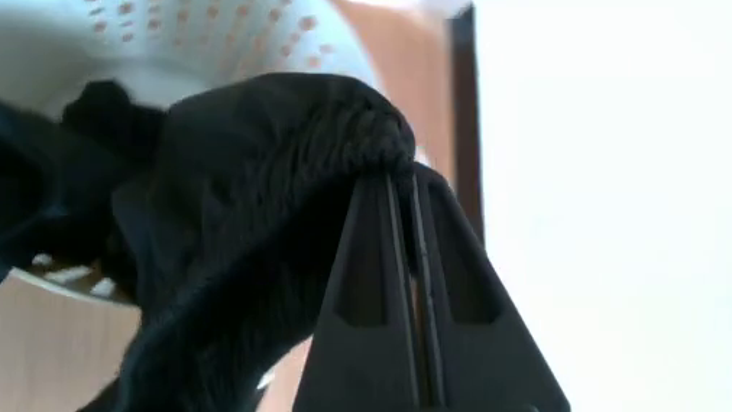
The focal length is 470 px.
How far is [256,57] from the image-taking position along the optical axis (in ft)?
1.971

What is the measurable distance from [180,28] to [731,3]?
0.647 m

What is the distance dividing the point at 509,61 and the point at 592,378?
0.511m

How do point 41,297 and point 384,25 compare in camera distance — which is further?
point 384,25

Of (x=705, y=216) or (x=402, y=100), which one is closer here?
(x=705, y=216)

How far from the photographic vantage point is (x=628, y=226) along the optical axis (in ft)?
1.946

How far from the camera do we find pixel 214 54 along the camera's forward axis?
633 millimetres

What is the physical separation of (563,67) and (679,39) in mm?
169

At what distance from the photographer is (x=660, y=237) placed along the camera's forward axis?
0.557m

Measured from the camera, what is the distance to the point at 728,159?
0.496 metres

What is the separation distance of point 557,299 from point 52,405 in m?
0.691

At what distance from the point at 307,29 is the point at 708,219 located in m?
0.490

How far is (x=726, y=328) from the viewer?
1.603ft

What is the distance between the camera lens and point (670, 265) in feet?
1.781

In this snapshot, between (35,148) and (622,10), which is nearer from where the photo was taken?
(35,148)

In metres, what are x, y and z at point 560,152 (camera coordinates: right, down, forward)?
(0.290, -0.080, 0.693)

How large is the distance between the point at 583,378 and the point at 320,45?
1.805ft

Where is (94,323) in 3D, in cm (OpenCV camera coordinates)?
(-36.0, 15.6, 62.4)

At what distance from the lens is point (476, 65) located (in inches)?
34.46

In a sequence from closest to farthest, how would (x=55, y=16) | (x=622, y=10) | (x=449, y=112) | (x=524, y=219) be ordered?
(x=55, y=16) < (x=622, y=10) < (x=524, y=219) < (x=449, y=112)

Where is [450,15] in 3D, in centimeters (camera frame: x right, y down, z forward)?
(17.3, -38.7, 94.0)

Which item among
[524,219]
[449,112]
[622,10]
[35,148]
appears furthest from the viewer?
[449,112]

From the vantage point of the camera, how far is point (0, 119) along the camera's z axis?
0.340m
